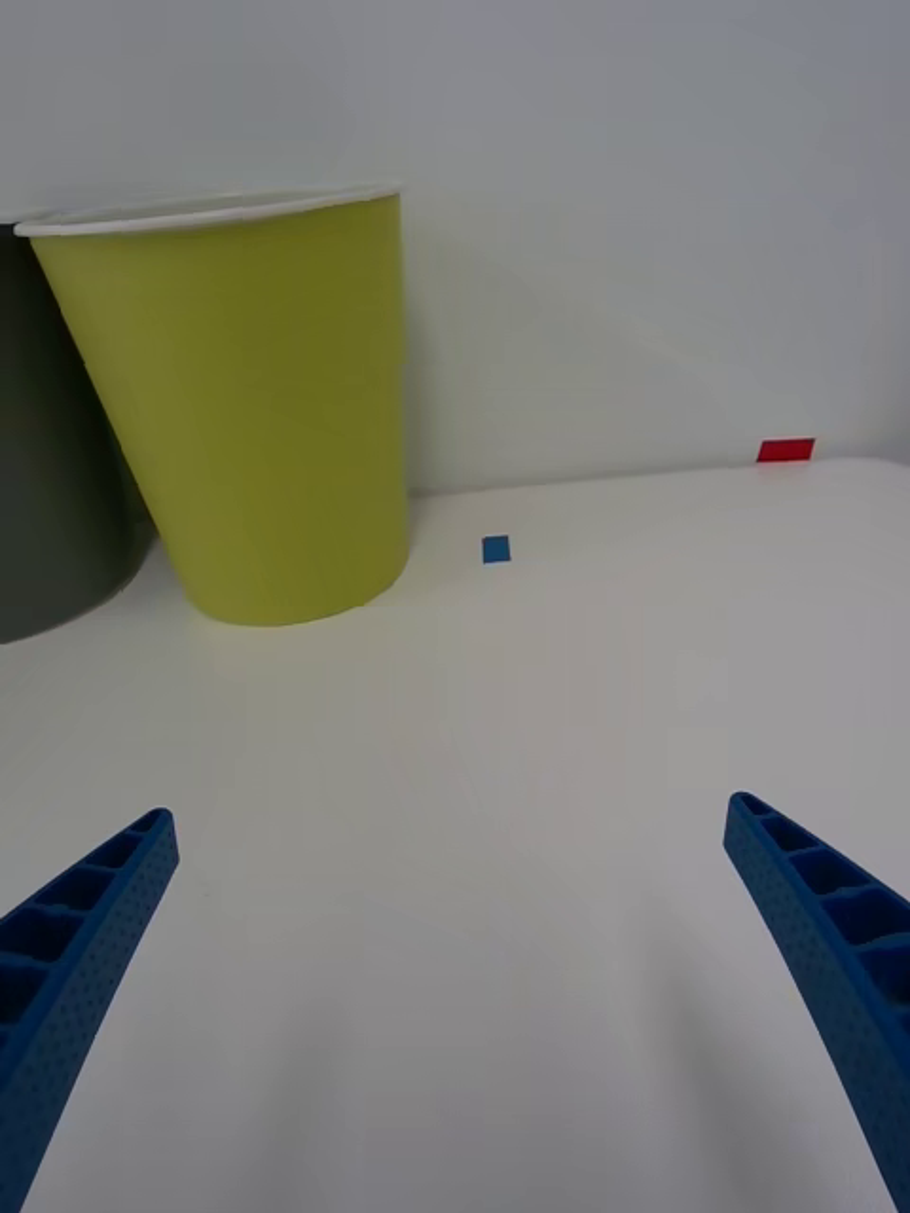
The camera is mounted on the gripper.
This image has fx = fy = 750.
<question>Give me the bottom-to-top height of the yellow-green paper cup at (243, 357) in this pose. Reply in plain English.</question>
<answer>Its top is 228mm up.</answer>
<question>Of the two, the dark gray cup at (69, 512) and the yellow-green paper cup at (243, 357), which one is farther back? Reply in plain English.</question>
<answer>I'd go with the dark gray cup.</answer>
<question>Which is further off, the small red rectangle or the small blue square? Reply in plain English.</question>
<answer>The small red rectangle is more distant.</answer>
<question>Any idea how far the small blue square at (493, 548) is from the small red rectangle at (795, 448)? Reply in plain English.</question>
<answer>My estimate is 281mm.</answer>
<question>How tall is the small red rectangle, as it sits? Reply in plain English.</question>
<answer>Its top is 17mm up.</answer>
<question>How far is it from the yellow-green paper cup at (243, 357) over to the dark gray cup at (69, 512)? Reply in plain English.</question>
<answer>I'd say 184mm.</answer>
